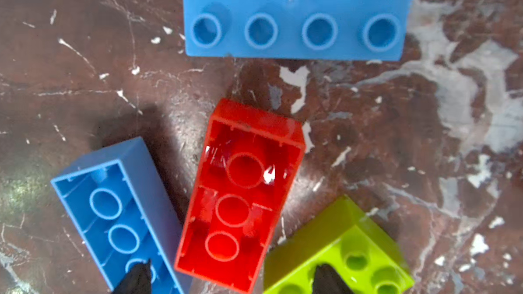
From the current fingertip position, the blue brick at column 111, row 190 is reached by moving 0.043 meters left, 0.011 meters up and 0.026 meters forward.
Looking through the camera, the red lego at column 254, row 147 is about 0.100 meters away.
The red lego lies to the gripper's right.
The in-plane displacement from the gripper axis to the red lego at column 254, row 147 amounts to 0.010 meters right and 0.031 meters up.
